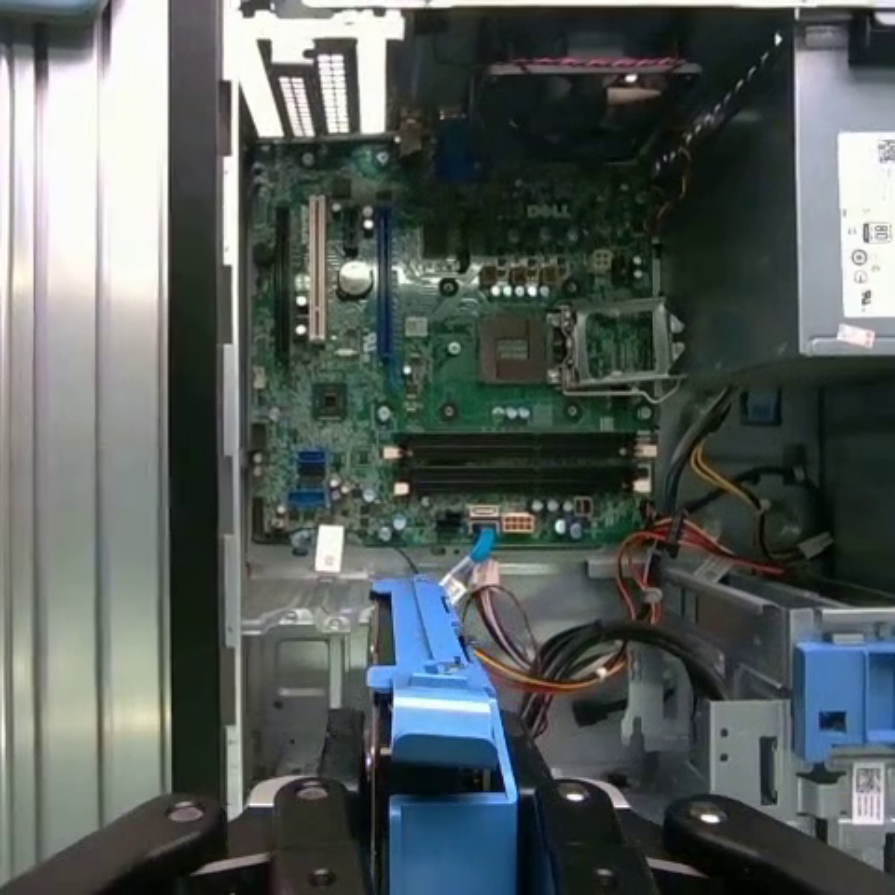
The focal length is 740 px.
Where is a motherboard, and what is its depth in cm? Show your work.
Pixel: (465, 340)
Edges: (461, 544), (464, 184)
Apparent size = sqrt((464 - 461)^2 + (544 - 184)^2) = 360 px
Real size ≈ 21.9 cm
Depth = focal length * real size / apparent size = 740 * 21.9 / 360 = 45.0 cm
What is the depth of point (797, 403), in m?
0.457
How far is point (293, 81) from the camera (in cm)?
37.1
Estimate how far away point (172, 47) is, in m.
0.289
